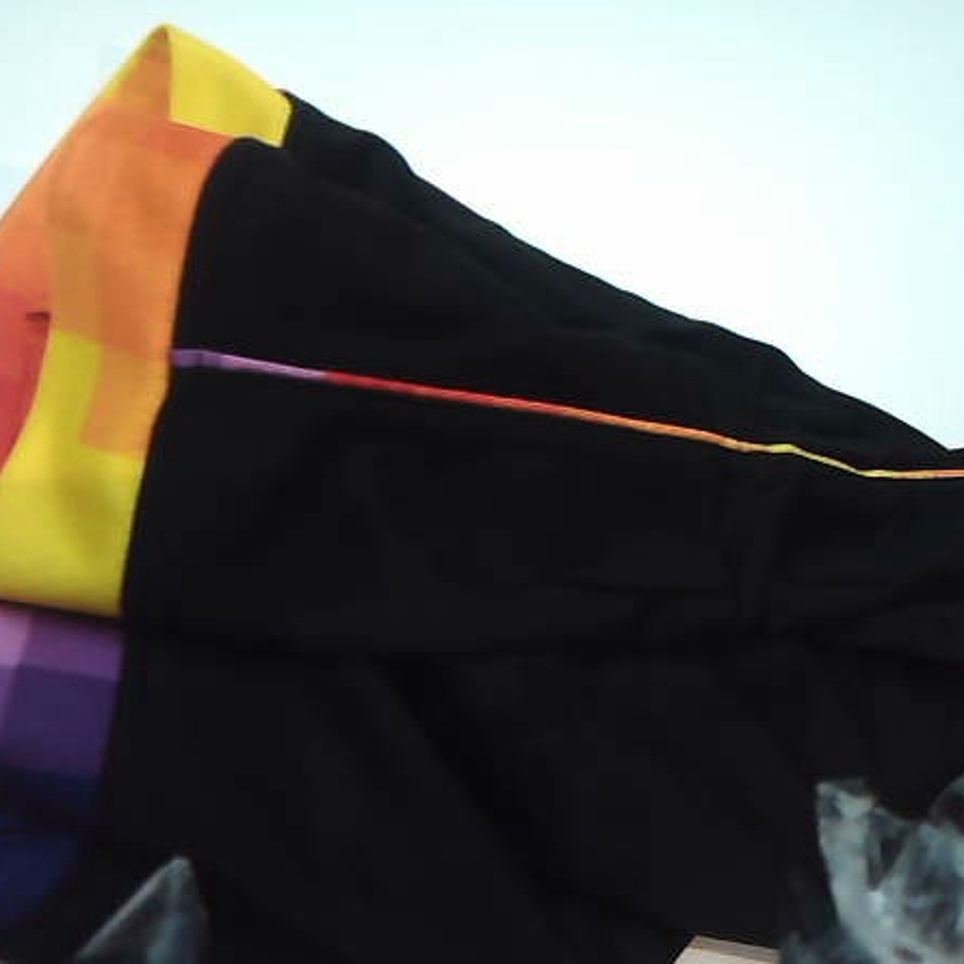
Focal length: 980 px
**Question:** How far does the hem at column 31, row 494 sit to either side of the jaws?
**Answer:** Left by 10.4 cm

